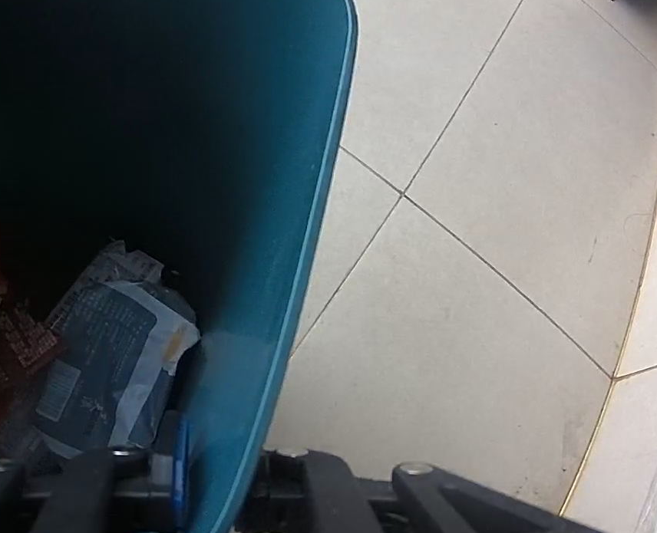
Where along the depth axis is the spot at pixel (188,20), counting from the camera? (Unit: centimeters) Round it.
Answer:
~20 centimeters
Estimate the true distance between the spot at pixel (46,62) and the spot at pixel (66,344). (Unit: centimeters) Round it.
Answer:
~16 centimeters
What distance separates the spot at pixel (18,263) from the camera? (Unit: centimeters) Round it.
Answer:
~33 centimeters
